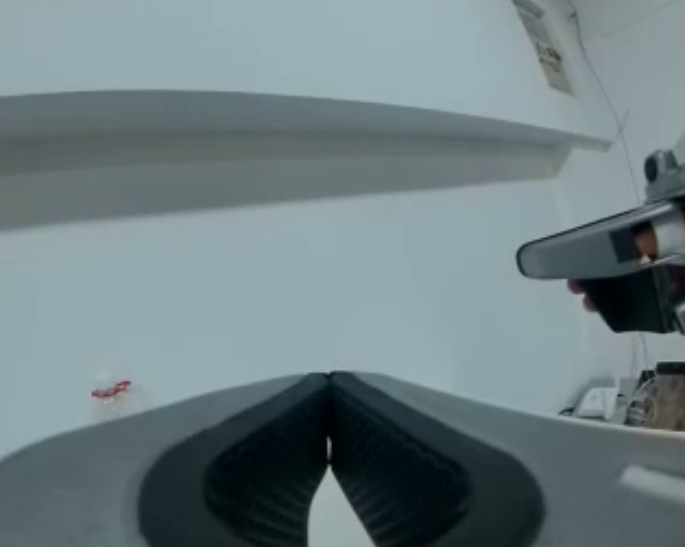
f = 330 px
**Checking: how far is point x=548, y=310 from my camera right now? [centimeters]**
roughly 115.2 cm

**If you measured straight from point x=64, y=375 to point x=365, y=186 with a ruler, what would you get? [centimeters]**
roughly 70.0 cm

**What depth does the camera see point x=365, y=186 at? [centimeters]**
roughly 74.4 cm

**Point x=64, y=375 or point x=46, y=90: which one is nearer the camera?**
point x=46, y=90

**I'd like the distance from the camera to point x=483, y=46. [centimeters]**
roughly 83.5 cm

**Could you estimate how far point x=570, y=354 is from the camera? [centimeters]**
roughly 124.9 cm

